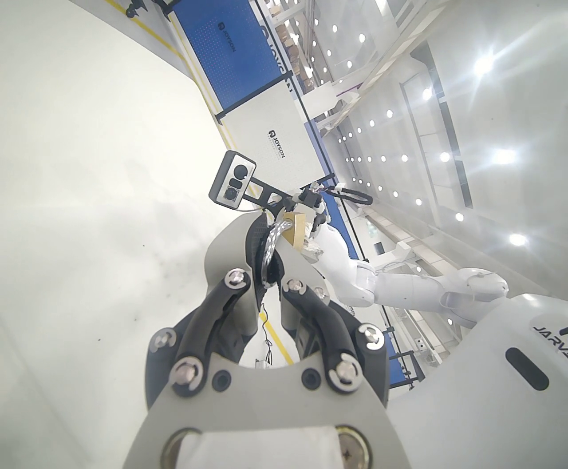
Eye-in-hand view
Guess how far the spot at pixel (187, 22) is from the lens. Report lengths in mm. About 2572 mm.
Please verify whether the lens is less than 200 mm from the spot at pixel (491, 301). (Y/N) N
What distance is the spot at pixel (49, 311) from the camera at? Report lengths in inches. Depth: 6 in.
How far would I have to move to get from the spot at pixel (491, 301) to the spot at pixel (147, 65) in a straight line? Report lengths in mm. Looks like 903 mm.
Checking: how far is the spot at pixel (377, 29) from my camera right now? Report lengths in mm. Somewhere near 4118 mm.
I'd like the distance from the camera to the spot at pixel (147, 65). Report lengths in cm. 42 cm from the camera.
